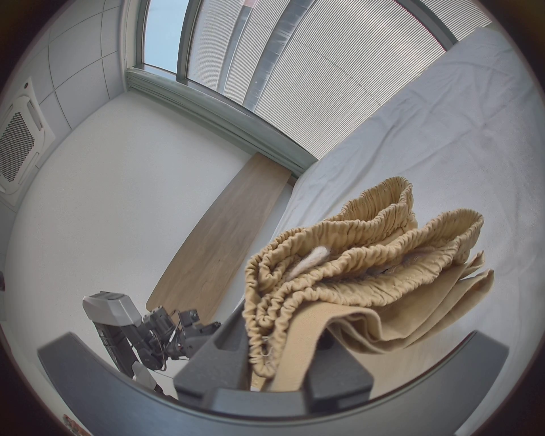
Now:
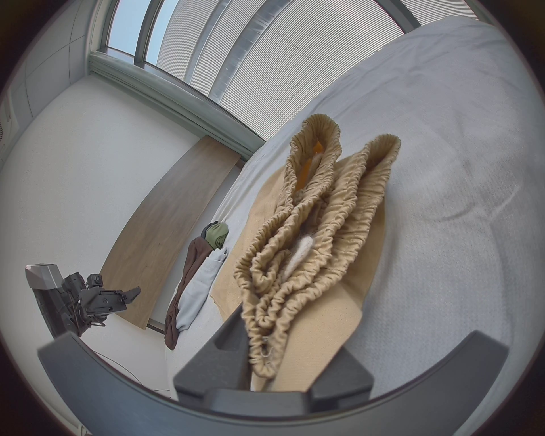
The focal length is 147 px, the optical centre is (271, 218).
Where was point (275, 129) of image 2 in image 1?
[326, 148]
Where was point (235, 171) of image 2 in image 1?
[288, 188]
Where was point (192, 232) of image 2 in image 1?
[251, 248]
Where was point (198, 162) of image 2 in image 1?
[252, 179]
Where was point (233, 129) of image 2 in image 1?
[285, 147]
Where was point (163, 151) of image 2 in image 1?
[217, 168]
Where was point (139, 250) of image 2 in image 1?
[199, 266]
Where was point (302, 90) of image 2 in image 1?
[354, 108]
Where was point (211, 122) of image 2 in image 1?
[263, 140]
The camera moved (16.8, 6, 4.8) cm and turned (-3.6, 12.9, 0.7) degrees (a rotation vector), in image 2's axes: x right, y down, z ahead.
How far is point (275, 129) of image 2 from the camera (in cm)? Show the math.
Match in image 1: (326, 148)
Lens distortion: too large to triangulate
Depth by eye: about 109.5 cm
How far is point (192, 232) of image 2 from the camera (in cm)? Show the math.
Match in image 1: (251, 248)
Lens distortion: too large to triangulate
Depth by eye: about 91.4 cm
